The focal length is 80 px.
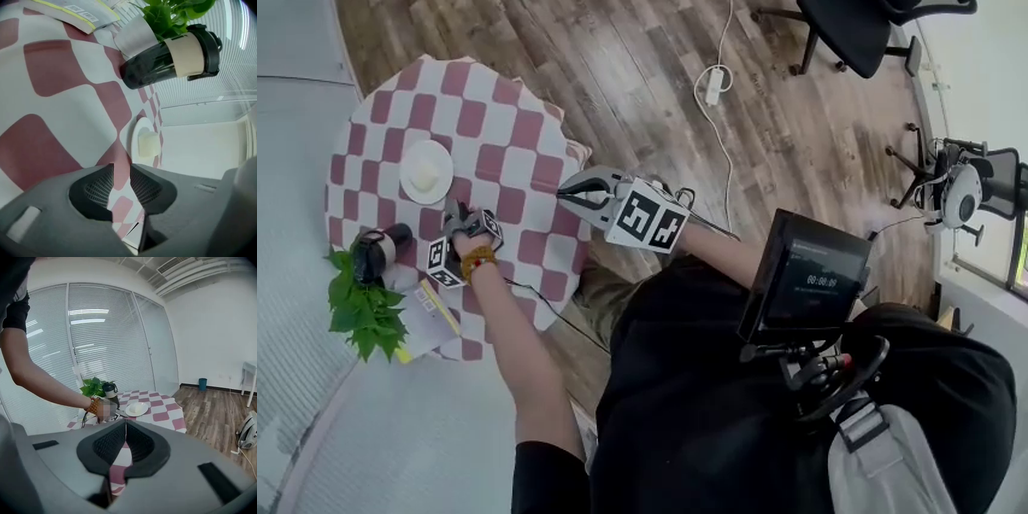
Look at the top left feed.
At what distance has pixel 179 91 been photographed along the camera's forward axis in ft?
2.018

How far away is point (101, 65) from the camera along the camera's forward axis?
106 mm

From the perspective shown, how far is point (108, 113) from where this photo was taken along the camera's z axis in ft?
0.384

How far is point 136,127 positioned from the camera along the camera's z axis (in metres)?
0.166

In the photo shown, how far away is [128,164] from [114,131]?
7.7 cm

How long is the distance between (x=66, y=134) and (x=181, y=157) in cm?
234.3

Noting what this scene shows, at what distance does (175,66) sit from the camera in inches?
3.67

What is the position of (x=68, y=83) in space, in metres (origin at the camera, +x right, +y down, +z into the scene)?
(-0.072, -0.054, 0.068)

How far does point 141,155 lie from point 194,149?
7.070ft

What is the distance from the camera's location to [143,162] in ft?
0.608

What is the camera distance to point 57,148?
2.32 inches

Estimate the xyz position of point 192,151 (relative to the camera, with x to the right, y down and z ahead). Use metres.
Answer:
(1.602, 0.576, 1.556)

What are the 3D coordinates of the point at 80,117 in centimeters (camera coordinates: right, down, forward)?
(-5.8, -1.3, 8.2)

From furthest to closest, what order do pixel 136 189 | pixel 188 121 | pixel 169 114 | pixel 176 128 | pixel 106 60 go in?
1. pixel 176 128
2. pixel 188 121
3. pixel 169 114
4. pixel 106 60
5. pixel 136 189

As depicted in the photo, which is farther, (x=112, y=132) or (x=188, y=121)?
(x=188, y=121)

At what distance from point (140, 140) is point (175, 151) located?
7.054ft

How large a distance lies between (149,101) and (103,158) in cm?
25.2

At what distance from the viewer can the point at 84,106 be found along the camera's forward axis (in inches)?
3.40

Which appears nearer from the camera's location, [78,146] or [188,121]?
[78,146]

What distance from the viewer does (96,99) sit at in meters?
0.101

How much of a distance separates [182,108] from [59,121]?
1.207 meters

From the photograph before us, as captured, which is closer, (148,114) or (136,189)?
(136,189)

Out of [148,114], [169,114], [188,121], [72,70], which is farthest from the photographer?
[188,121]
